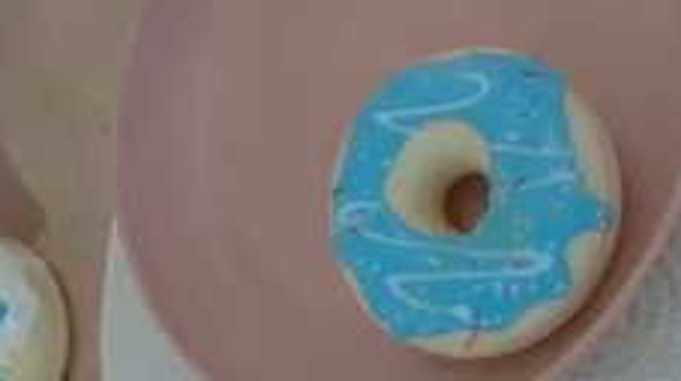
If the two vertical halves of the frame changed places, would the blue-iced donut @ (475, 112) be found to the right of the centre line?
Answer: no
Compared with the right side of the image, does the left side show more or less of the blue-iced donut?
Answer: less
